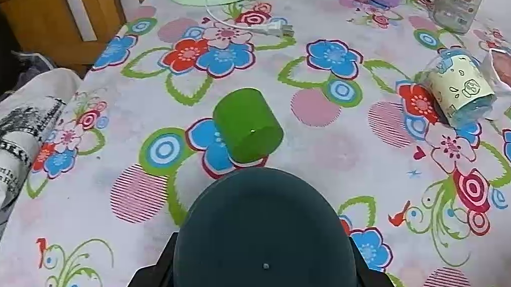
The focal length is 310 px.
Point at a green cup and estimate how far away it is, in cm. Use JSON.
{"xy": [251, 133], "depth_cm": 24.8}
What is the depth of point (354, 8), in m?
0.45
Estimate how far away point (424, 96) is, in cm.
33.6
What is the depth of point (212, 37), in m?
0.40
